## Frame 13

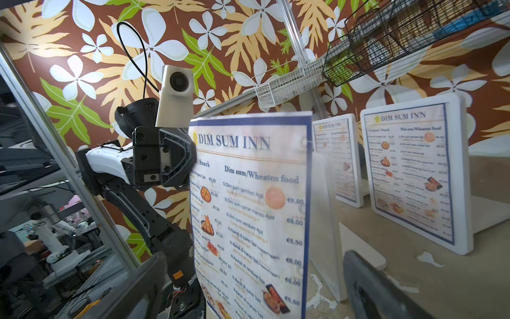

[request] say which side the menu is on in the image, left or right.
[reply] right
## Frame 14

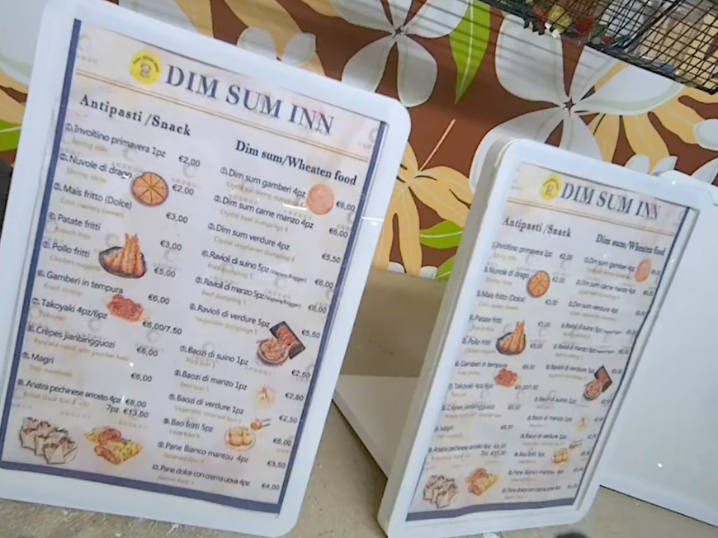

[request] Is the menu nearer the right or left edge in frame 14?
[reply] right
